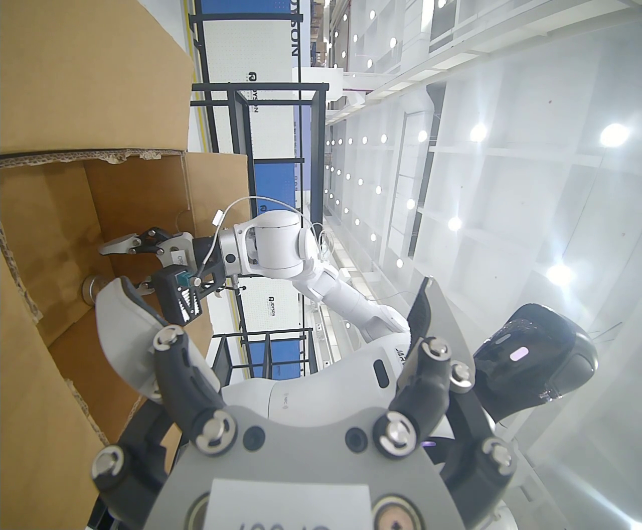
What's the depth to the spot at (321, 383)?
[A] 1.1 meters [B] 0.6 meters [C] 2.2 meters [D] 4.5 meters
Answer: B
Distance of the spot at (263, 304) from the lens?
[A] 33.9 meters [B] 3.8 meters [C] 16.3 meters [D] 7.8 meters
Answer: B
Distance from camera: which is greater, the spot at (435, 120) or the spot at (543, 193)?
[A] the spot at (543, 193) [B] the spot at (435, 120)
Answer: B
Is the spot at (89, 245) in front of the spot at (332, 130), as seen from the camera?
[A] Yes [B] No
Answer: A
In this picture, how far from the camera is the spot at (458, 153)?
[A] 0.5 meters [B] 4.1 meters [C] 2.0 meters [D] 1.0 meters
Answer: B
